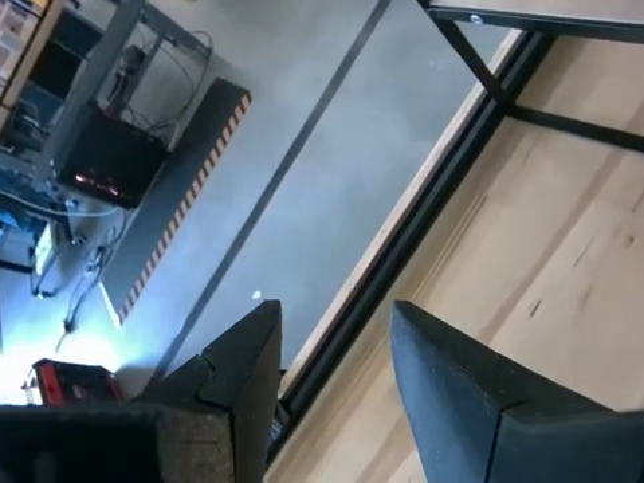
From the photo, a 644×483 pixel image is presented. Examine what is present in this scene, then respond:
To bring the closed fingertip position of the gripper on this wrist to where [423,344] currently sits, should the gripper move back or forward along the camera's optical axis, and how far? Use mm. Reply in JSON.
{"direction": "back", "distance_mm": 26}

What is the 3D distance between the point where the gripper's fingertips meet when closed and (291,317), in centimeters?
156.6

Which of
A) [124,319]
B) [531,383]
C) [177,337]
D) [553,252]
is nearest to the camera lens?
[531,383]

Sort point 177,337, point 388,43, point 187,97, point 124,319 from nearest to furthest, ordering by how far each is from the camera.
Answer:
point 388,43, point 177,337, point 124,319, point 187,97

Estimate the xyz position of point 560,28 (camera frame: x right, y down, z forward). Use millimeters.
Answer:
(115, -103, 214)

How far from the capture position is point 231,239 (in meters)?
2.045

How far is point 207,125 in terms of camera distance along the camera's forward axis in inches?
99.37

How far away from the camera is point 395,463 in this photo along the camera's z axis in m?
0.339

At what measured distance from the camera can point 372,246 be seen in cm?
41.1

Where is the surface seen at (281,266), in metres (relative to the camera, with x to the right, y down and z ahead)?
(-0.170, 0.102, 1.774)

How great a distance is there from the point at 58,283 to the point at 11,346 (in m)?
0.820

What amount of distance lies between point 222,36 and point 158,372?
2090 millimetres

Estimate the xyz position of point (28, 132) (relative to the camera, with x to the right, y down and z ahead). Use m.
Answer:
(-1.788, -0.667, 2.548)

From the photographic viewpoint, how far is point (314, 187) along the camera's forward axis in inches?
70.60

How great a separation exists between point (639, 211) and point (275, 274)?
5.068 ft

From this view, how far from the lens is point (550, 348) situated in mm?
300

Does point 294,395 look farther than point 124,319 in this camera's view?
No

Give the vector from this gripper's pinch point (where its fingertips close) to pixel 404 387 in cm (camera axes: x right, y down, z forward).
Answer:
(1.3, 1.1, -1.5)

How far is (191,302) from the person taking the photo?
2087 mm

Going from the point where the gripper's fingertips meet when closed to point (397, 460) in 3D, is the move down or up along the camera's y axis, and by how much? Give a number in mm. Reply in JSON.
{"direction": "down", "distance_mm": 151}

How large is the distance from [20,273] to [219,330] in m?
2.919

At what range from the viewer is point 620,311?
11.11 inches

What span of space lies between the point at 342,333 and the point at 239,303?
153.3 centimetres

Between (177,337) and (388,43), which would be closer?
(388,43)

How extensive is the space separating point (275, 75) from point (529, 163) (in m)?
2.088

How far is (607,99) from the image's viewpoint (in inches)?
12.91

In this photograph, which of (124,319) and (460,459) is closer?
(460,459)
